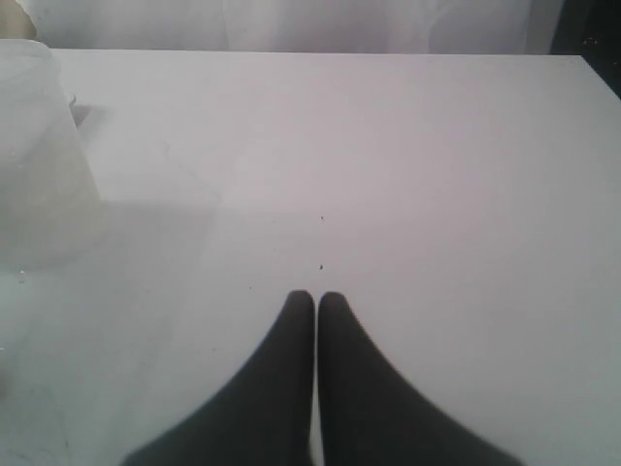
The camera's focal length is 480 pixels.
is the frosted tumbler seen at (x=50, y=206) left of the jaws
Yes
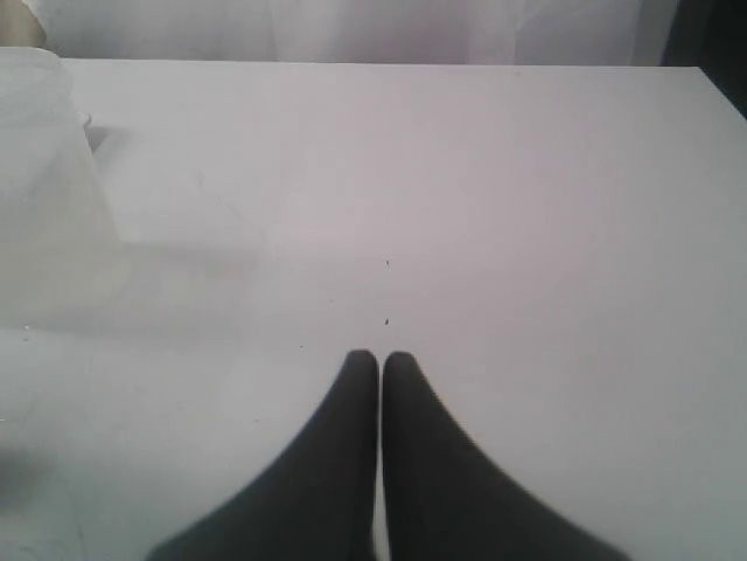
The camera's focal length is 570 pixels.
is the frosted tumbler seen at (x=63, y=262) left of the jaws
Yes
